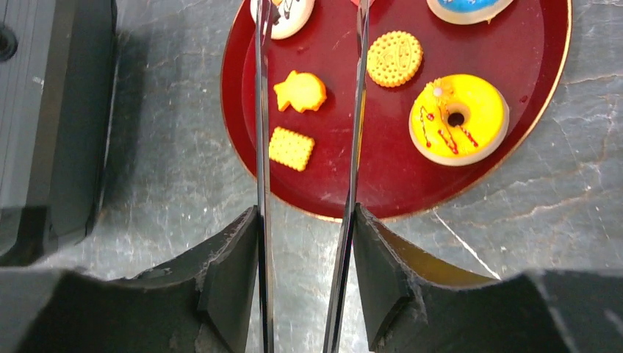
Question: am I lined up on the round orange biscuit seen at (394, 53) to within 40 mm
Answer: No.

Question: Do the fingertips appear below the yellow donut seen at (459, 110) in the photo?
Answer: Yes.

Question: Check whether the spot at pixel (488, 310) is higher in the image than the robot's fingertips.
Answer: No.

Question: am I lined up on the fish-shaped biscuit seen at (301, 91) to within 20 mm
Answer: No.

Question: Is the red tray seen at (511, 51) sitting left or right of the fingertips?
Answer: Right.

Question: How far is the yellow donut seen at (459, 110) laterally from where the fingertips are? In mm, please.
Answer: 111 mm right.

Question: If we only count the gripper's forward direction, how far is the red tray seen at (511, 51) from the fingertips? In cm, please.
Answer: ~14.8 cm.

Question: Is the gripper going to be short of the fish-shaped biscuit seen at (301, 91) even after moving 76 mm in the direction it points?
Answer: Yes.

